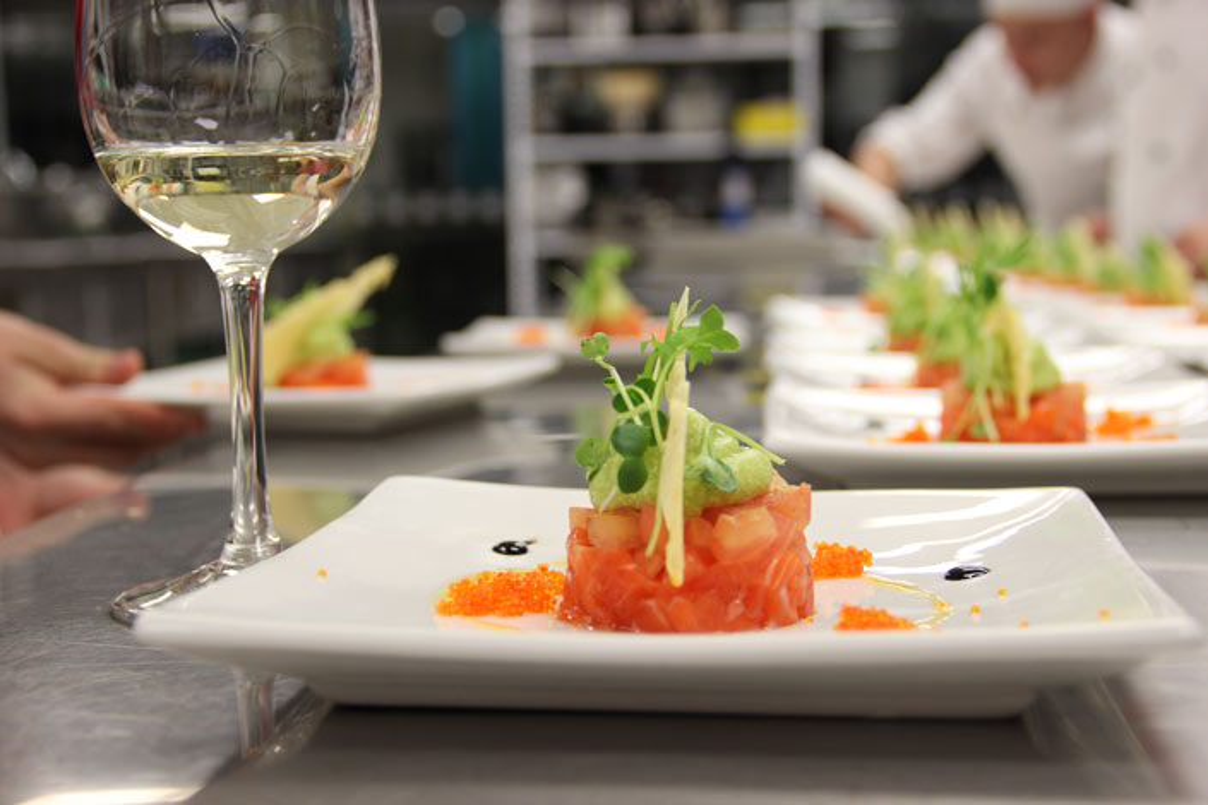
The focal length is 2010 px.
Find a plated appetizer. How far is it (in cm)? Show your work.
Pixel: (682, 506)
Opposite edges: (672, 307), (706, 629)
Apparent size = sqrt((706 - 672)^2 + (629 - 307)^2) = 324 px
Physical size: about 8.5 cm
Depth = focal length * physical size / apparent size = 2010 * 8.5 / 324 = 52.7 cm
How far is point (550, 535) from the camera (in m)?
0.618
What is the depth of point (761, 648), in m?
0.446
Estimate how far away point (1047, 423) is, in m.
0.726
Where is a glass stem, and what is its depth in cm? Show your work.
Pixel: (245, 413)
Opposite edges: (242, 266), (252, 564)
Apparent size = sqrt((252 - 242)^2 + (564 - 266)^2) = 298 px
Physical size: about 8.8 cm
Depth = focal length * physical size / apparent size = 2010 * 8.8 / 298 = 59.4 cm
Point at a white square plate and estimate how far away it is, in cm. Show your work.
Pixel: (718, 675)
Opposite edges: (144, 615), (1181, 615)
Apparent size = 1181 - 144 = 1037 px
Physical size: about 24.6 cm
Depth = focal length * physical size / apparent size = 2010 * 24.6 / 1037 = 47.7 cm
